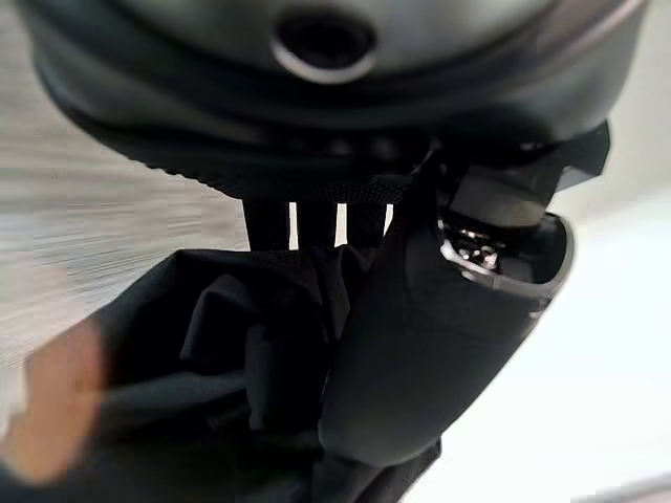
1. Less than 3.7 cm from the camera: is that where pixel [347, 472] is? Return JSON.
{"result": false}
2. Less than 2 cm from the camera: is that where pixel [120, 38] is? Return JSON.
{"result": false}
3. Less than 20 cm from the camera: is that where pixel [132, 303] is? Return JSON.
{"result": true}
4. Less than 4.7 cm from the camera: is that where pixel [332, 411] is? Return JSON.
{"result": false}
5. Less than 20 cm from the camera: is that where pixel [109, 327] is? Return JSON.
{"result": true}
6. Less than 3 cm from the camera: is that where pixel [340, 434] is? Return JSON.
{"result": false}
